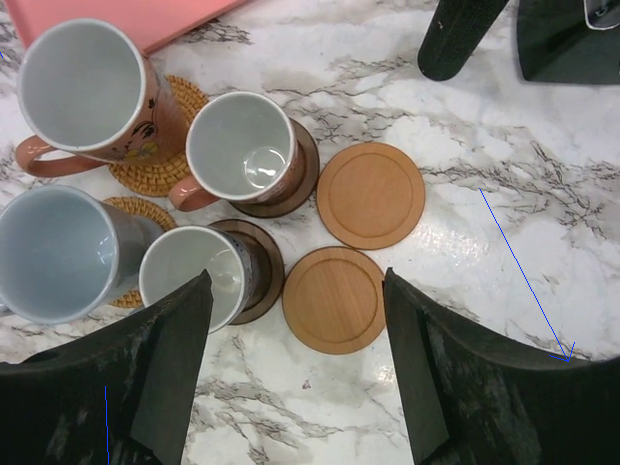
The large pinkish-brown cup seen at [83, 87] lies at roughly 266mm from the camera.
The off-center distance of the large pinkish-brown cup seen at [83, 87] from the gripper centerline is 155mm to the left.
